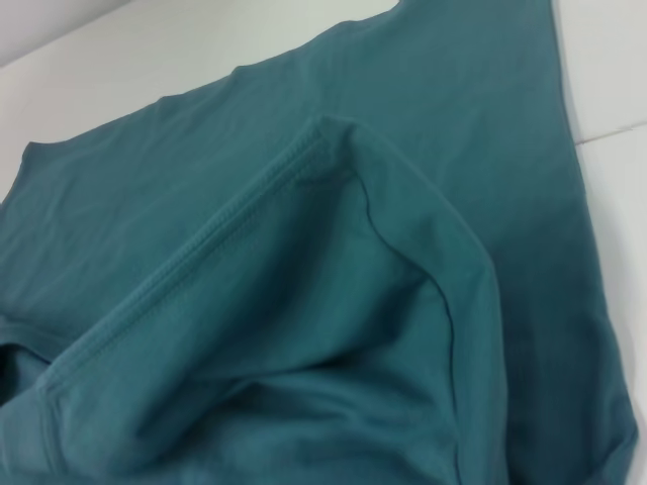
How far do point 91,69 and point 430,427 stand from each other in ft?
2.374

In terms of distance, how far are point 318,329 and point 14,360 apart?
0.801 ft

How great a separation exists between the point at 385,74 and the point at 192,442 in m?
0.284

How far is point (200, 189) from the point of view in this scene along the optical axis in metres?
0.456

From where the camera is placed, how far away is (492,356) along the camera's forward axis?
24.8 centimetres

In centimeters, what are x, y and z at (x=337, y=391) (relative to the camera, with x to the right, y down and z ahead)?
(0.3, 6.3, 26.5)

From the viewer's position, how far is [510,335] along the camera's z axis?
0.257m

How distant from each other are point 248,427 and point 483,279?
0.125 meters

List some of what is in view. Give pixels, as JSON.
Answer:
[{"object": "folded sleeve", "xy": [334, 304]}]

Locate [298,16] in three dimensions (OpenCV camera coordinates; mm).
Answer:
(-30, -223, 599)

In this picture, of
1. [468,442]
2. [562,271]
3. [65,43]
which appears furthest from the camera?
[65,43]

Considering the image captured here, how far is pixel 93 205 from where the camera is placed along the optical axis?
51.9cm

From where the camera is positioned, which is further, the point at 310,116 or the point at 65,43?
the point at 65,43

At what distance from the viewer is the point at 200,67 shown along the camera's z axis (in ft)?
2.059

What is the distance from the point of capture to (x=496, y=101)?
364 millimetres

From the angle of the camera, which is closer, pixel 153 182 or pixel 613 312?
pixel 613 312

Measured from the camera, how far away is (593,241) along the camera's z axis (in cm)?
26.9

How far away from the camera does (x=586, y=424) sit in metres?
0.223
